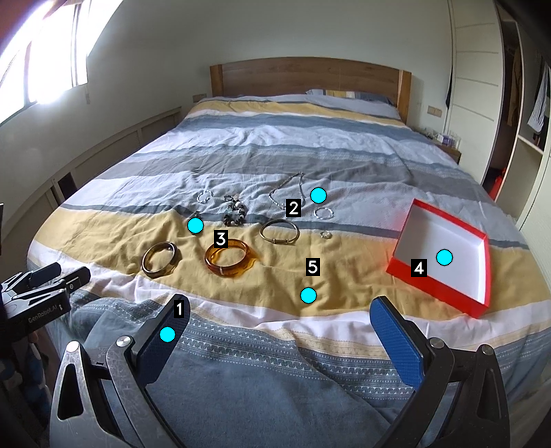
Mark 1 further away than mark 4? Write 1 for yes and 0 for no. 0
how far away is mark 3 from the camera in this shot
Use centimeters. About 40.4 cm.
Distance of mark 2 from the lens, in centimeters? Estimated at 47.8 cm.
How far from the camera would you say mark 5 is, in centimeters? Its depth is about 28.4 cm.
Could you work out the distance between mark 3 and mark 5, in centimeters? I get 26.2 cm.
